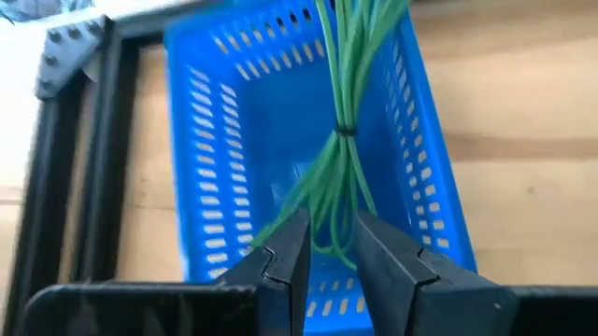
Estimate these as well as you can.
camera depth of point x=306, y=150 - 19 cm
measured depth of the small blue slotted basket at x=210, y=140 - 17 cm
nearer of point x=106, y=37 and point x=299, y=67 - point x=299, y=67
